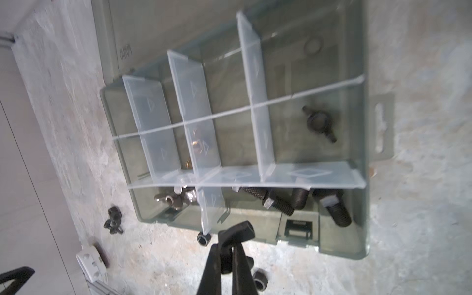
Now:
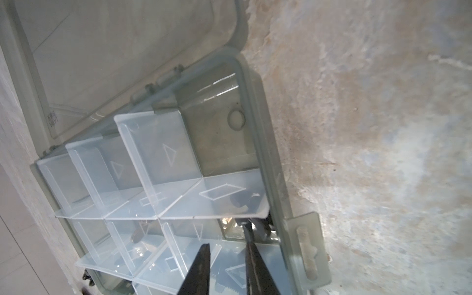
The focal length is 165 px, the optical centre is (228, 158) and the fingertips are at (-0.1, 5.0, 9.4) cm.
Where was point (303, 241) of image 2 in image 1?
[378, 116]
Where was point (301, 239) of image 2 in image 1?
[376, 115]
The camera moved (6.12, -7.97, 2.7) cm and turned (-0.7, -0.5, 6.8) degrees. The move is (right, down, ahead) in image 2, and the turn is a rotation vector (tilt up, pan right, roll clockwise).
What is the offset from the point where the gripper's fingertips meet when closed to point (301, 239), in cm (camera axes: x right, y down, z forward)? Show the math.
Match in image 1: (376, 115)
Lens distortion: small
Without the rotation = (376, 115) rotated by (0.7, 0.5, -6.8) degrees = (373, 95)
Disparity in y = 95 − 239 = -144 px
Pixels from centre = 95 − 158 = -63 px
Depth = (focal length × move down − pixels from centre × move ahead) ÷ disparity = (165 × (-7.97) − (-63) × 2.7) ÷ (-144) = (-1315.05 − (-170.1)) ÷ (-144) = -1144.95 ÷ (-144) = 8.0 cm
Right of the camera ≈ 3.6 cm
Down from the camera ≈ 3.7 cm
Offset = (right, down, depth) − fingertips = (3.6, 3.7, 8.0) − (-0.1, 5.0, 9.4) = (3.7, -1.3, -1.4) cm
Between the fingers? no
